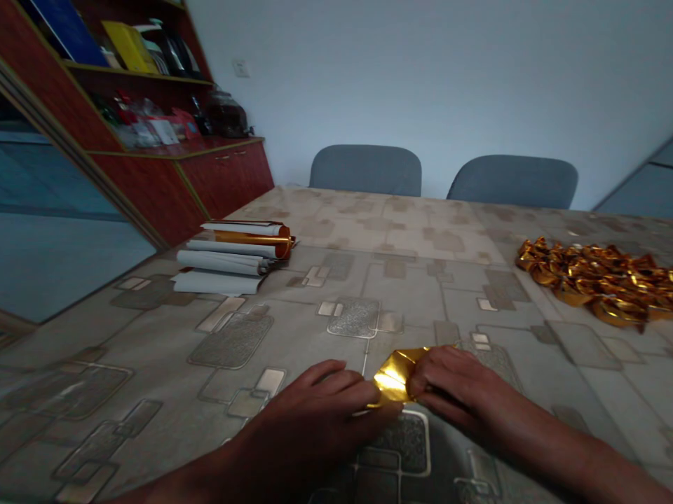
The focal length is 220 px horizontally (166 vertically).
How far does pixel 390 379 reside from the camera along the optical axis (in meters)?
0.237

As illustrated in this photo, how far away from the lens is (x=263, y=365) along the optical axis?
26.4 centimetres

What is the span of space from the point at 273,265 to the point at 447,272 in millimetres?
314

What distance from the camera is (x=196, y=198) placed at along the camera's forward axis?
1.230 meters

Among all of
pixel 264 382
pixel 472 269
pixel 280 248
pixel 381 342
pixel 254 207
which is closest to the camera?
pixel 264 382

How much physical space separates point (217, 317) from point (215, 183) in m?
1.218

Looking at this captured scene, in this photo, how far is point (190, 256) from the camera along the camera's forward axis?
365 millimetres

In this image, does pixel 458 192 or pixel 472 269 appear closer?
pixel 472 269

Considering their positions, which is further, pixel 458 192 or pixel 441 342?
pixel 458 192

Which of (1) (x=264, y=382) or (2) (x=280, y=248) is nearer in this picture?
(1) (x=264, y=382)

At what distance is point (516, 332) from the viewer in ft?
0.890

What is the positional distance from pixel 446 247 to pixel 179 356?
476 mm

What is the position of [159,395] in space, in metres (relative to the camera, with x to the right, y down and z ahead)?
(-0.171, 0.188, 0.250)

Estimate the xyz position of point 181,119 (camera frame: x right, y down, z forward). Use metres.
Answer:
(-0.867, -1.009, 1.388)

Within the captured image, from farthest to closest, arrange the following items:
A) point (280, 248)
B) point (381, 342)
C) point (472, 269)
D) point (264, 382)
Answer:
1. point (280, 248)
2. point (472, 269)
3. point (381, 342)
4. point (264, 382)

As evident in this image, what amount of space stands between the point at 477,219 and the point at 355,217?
0.341m

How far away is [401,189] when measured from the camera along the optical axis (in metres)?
0.777

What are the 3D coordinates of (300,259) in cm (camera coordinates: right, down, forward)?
(-6.4, 1.8, 42.8)

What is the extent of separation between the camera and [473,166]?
0.650 metres

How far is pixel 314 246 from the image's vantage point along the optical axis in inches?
18.41

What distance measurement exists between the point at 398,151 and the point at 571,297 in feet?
2.427

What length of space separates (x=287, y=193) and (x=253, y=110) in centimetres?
163.4

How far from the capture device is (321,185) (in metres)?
0.787
